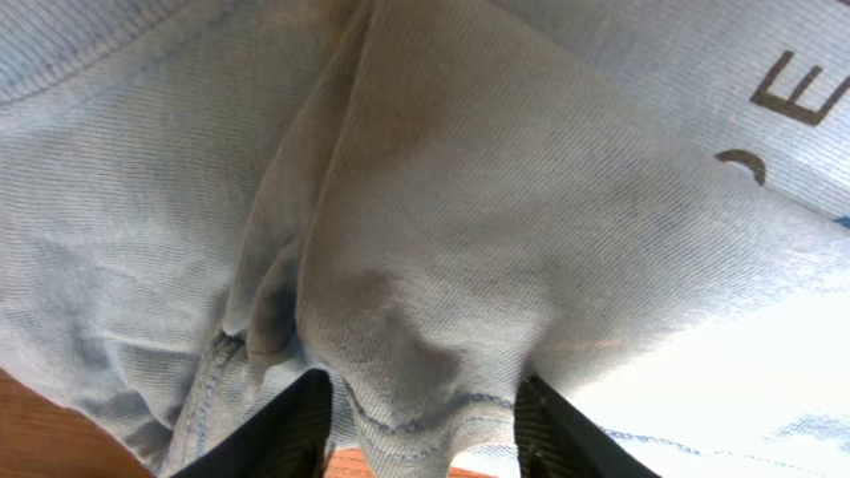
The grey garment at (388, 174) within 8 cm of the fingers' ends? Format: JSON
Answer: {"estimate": true}
